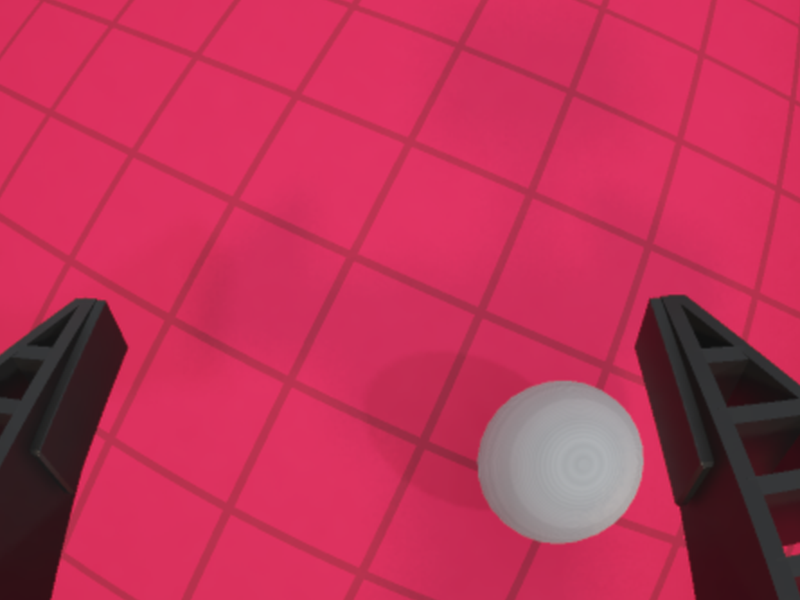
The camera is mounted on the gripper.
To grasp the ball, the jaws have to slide right.
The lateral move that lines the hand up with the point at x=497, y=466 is 0.025 metres to the right.
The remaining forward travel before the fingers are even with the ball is 0.010 metres.
